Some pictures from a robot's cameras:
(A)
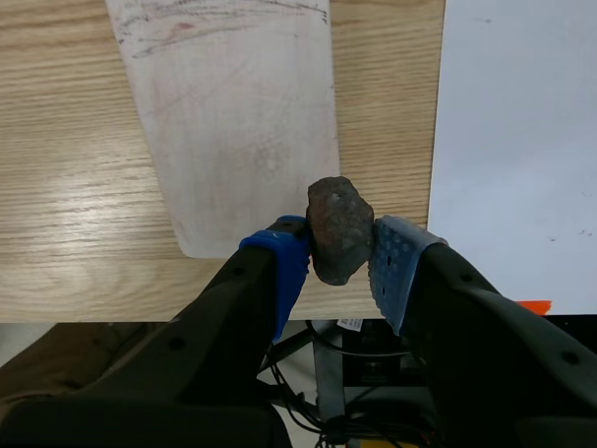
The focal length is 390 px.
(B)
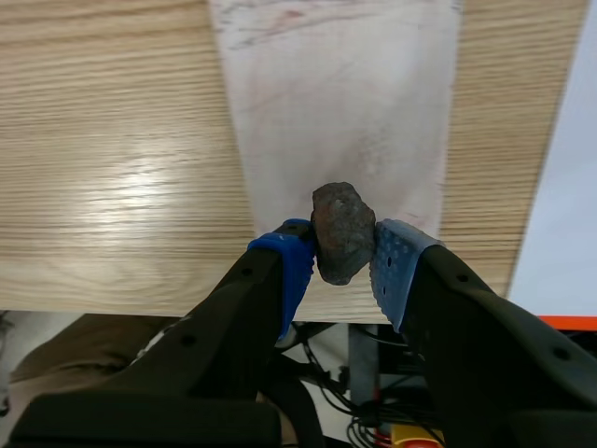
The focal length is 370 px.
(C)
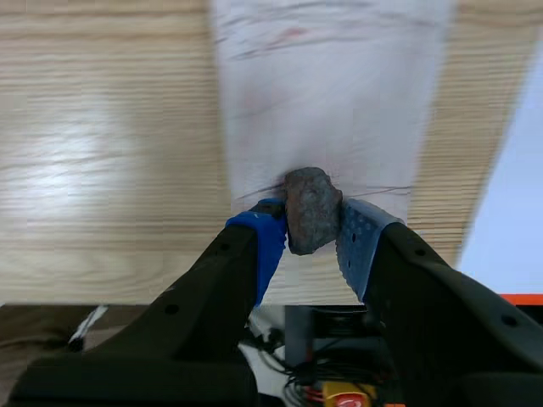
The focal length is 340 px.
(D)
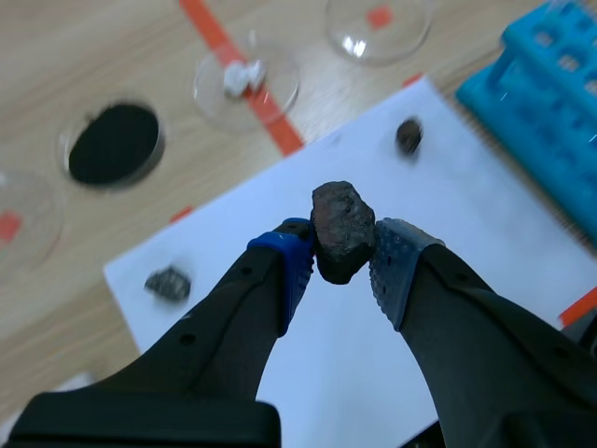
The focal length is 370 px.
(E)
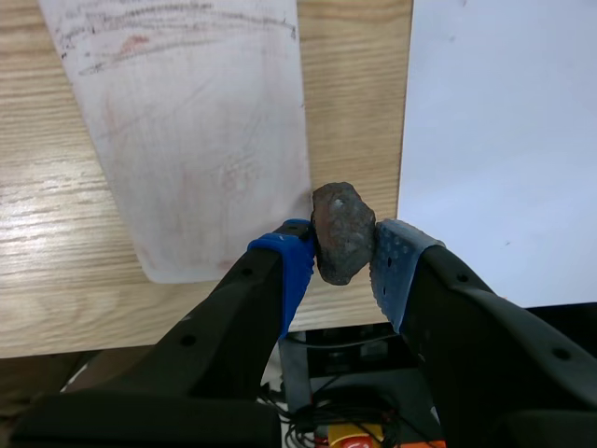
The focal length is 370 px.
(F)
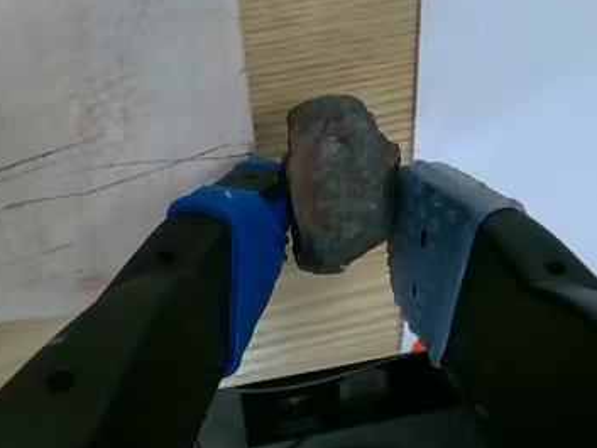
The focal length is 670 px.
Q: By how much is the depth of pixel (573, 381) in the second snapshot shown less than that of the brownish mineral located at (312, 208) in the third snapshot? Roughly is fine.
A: 6 centimeters
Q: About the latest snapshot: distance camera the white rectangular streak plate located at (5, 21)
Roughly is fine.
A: 9 centimeters
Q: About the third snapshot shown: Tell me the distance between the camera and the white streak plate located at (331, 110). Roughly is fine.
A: 10 centimeters
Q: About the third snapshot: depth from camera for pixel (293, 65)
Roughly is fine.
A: 9 centimeters
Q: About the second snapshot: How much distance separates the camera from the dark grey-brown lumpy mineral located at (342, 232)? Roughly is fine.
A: 13 centimeters
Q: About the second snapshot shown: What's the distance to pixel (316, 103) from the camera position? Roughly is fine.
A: 10 centimeters
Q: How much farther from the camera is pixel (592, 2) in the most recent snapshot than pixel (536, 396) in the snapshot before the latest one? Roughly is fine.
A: 5 centimeters
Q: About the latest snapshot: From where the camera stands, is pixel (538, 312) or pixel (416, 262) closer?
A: Pixel (538, 312)
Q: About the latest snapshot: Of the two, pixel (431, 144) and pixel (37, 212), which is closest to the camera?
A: Pixel (37, 212)
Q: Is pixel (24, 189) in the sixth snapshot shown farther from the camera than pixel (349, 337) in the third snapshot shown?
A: No
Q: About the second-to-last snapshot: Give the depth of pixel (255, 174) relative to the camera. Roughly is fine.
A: 12 centimeters
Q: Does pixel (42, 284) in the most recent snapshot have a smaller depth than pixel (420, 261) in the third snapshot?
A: No
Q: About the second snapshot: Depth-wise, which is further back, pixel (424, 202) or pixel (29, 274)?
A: Pixel (29, 274)
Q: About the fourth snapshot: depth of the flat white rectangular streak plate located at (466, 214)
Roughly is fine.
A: 26 centimeters
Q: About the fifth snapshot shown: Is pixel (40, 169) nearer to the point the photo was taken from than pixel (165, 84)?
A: No
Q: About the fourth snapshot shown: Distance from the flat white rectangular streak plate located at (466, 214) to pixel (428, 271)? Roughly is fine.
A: 17 centimeters
